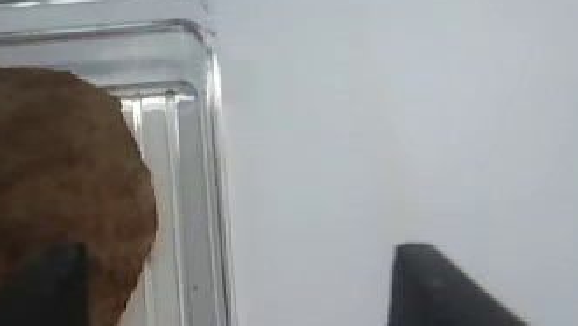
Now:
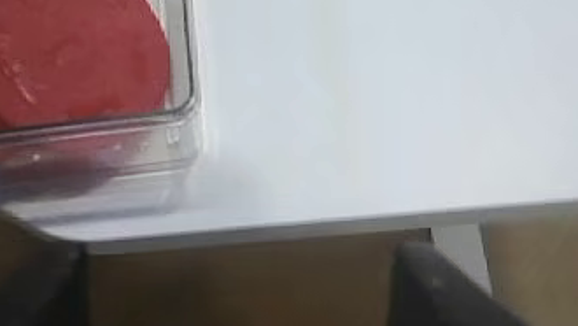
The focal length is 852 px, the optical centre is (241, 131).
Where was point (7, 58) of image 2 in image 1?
out of view
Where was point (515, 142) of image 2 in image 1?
out of view
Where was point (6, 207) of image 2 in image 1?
out of view
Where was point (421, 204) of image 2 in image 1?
out of view
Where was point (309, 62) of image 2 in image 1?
out of view
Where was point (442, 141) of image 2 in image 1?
out of view
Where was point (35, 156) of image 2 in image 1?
out of view
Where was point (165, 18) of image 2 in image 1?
out of view
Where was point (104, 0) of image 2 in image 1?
out of view
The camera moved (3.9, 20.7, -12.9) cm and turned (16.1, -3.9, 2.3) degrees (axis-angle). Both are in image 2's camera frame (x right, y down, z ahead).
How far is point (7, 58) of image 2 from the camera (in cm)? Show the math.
Match in image 1: out of view, so can't triangulate
Depth: about 31.9 cm
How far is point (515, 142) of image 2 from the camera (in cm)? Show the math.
Match in image 1: out of view, so can't triangulate
Depth: about 33.0 cm
